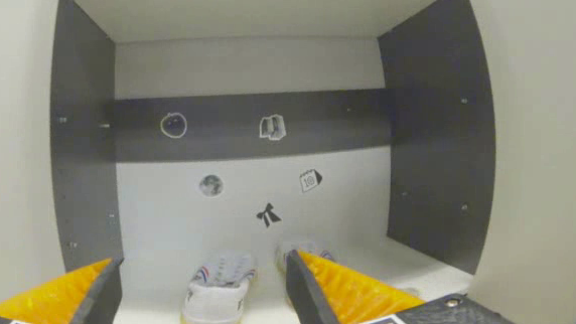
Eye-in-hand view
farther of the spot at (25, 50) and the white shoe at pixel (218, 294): The white shoe at pixel (218, 294)
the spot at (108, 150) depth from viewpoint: 444mm
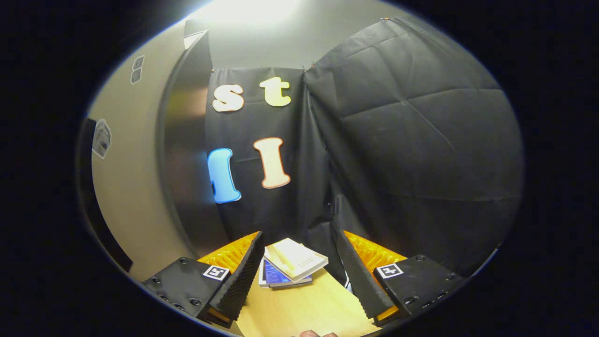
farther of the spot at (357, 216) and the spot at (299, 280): The spot at (357, 216)
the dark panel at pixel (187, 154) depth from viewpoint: 296mm
